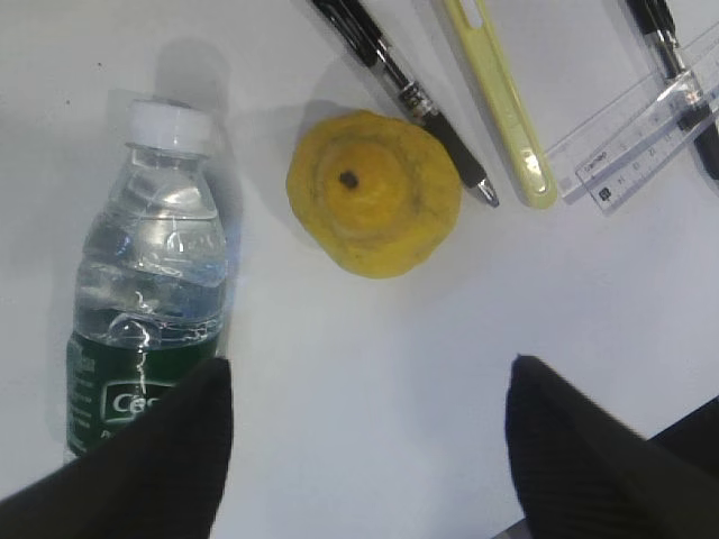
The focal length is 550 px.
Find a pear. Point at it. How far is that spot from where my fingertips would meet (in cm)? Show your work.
Where the fingertips would meet: pixel (370, 396), depth ≈ 12.0 cm
Pear: pixel (373, 191), depth ≈ 18.3 cm
Ahead = object depth − fingertip depth = 18.3 − 12.0 = 6.3 cm
Right of the fingertips ≈ 0.2 cm
Down from the fingertips ≈ -5.2 cm
Straight-line distance = √(ahead² + right² + down²) = √(6.3² + 0.2² + (-5.2)²) = 8.2 cm
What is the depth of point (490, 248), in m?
0.280
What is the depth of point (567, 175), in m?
0.274
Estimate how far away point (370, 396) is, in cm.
29.5
